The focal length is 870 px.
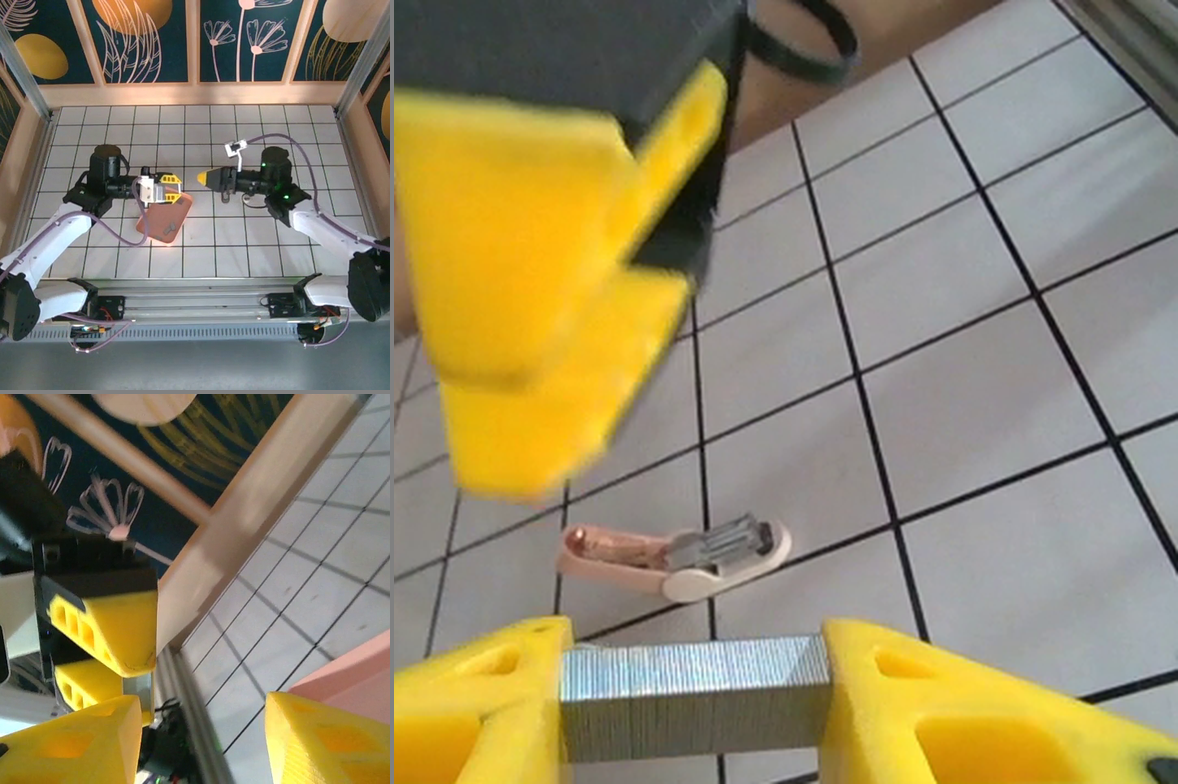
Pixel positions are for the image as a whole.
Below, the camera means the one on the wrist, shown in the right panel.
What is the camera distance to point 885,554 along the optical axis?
406mm

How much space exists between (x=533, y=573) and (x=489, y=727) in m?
0.47

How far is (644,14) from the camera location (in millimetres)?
124

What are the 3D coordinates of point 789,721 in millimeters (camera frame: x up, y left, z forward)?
(-32, 0, 87)

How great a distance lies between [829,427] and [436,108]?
0.37 meters

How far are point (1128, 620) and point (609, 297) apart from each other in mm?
256

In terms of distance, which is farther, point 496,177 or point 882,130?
point 882,130

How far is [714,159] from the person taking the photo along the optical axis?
0.18 metres

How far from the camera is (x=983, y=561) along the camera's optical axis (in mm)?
381

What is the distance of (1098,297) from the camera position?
436 mm

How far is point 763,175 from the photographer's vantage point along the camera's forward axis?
0.66 m

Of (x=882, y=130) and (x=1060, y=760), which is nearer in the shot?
(x=1060, y=760)

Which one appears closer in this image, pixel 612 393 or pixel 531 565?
pixel 612 393

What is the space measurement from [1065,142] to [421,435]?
513 millimetres

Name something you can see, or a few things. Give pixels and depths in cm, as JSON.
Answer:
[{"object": "stapler", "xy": [676, 552], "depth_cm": 43.3}, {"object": "staples", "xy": [691, 695], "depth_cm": 8.4}]

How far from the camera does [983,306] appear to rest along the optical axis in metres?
0.47

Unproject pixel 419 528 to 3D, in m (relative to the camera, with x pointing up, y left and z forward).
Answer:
(-0.097, 0.261, 0.597)

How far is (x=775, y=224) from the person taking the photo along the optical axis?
61.0cm
